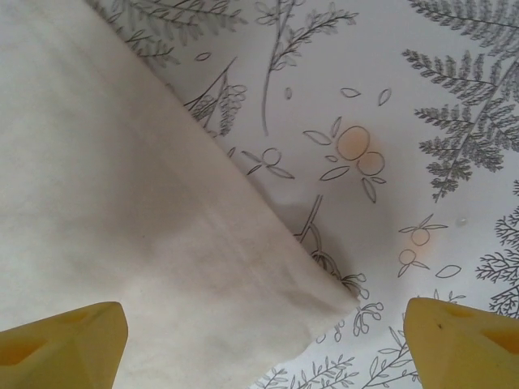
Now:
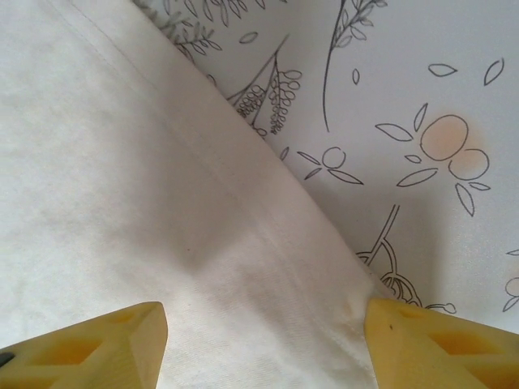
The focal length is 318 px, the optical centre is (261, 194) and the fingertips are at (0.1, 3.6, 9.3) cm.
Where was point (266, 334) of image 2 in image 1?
[216, 311]
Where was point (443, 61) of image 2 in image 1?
[351, 87]
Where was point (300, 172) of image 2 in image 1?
[244, 167]
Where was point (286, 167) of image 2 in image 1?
[233, 163]
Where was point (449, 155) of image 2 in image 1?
[357, 156]
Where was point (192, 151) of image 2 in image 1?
[150, 148]
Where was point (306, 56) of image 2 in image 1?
[250, 75]
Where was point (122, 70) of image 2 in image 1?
[86, 73]
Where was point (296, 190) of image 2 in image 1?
[241, 182]
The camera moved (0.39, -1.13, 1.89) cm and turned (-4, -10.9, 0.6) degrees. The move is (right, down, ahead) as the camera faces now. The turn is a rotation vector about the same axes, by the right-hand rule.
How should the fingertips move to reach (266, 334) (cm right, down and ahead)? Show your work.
In image 1: (216, 311)
Lens distortion: small
With the camera's turn undone = (216, 311) rotated by (4, 10.9, -0.6) degrees = (278, 286)
Parallax in y = 286 − 334 = -48 px
Pixels from centre = 286 − 194 = 92 px
Depth = (focal length × move down − pixels from centre × move ahead) ÷ parallax = (318 × (-1.13) − 92 × 1.89) ÷ (-48) = (-359.34 − 173.88) ÷ (-48) = -533.22 ÷ (-48) = 11.1 cm
Right of the camera = (x − centre x) × depth ÷ focal length = (266 − 261) × 11.1 ÷ 318 = 0.2 cm
Down from the camera = (y − centre y) × depth ÷ focal length = (334 − 194) × 11.1 ÷ 318 = 4.9 cm
Offset = (right, down, depth) − fingertips = (0.2, 4.9, 11.1) − (0.1, 3.6, 9.3) = (0.1, 1.3, 1.8) cm
Is that point where the fingertips would close? no
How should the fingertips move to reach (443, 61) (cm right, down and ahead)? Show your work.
In image 1: (351, 87)
Lens distortion: small, but the parallax is too slight for a reliable depth
Estimated depth ≈ 8.3 cm
Right of the camera = (x − centre x) × depth ÷ focal length = (443 − 261) × 8.3 ÷ 318 = 4.8 cm
Down from the camera = (y − centre y) × depth ÷ focal length = (61 − 194) × 8.3 ÷ 318 = -3.5 cm
Offset = (right, down, depth) − fingertips = (4.8, -3.5, 8.3) − (0.1, 3.6, 9.3) = (4.7, -7.1, -1.0) cm
Is that point where the fingertips would close? no
